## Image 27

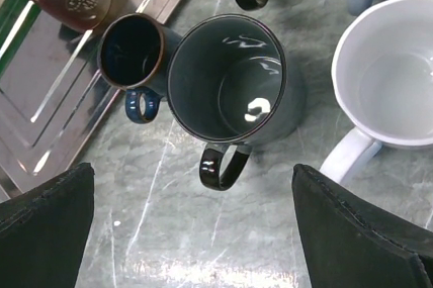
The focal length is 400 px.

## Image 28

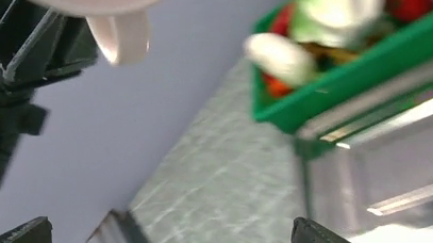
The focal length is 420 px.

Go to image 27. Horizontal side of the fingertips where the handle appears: right
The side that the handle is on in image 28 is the left.
